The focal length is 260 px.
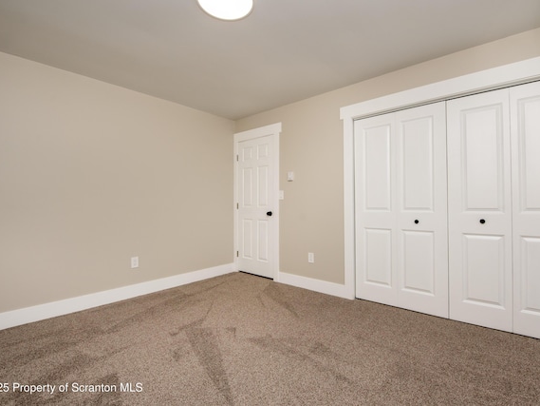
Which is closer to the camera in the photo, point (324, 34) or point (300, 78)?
point (324, 34)

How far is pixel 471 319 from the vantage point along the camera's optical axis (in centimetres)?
227

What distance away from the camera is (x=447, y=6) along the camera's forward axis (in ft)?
5.81

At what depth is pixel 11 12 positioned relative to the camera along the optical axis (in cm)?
190

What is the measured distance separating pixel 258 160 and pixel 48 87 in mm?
2453

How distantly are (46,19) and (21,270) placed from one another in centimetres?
212

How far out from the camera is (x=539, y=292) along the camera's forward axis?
2.00 meters

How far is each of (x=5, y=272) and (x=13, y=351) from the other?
776 millimetres

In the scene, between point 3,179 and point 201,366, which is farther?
point 3,179

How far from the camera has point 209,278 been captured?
3.87 metres

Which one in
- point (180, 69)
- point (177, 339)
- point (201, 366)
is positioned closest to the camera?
point (201, 366)

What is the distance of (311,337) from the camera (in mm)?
2080

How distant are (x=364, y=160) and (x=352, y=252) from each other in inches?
42.1

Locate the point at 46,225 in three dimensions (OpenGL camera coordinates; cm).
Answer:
(-215, -22, -258)

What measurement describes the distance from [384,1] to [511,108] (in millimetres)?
1418

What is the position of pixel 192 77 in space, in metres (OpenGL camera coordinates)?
(-0.83, 1.34, -2.82)

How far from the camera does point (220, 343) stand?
2.00 meters

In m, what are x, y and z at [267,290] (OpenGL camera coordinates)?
(-0.03, -1.10, -3.28)

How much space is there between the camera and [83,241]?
279 centimetres

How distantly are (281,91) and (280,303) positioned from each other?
2481 millimetres

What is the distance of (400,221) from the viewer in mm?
2699

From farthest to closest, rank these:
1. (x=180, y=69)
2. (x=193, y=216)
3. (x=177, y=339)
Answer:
(x=193, y=216), (x=180, y=69), (x=177, y=339)

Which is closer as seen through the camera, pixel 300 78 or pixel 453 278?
pixel 453 278
